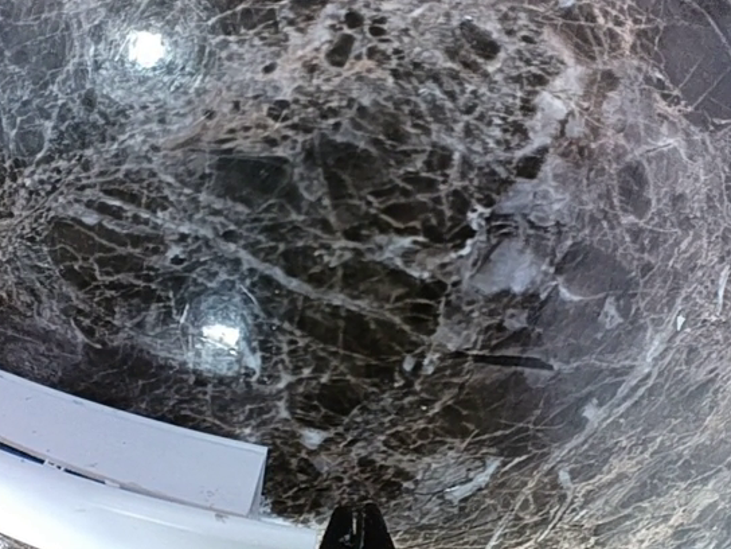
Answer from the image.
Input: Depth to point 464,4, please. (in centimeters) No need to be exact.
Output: 7cm
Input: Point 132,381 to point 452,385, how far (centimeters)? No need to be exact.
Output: 7cm
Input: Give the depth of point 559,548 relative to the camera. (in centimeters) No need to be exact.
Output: 10cm
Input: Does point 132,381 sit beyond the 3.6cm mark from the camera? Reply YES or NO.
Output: YES
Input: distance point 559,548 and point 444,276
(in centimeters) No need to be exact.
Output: 9cm
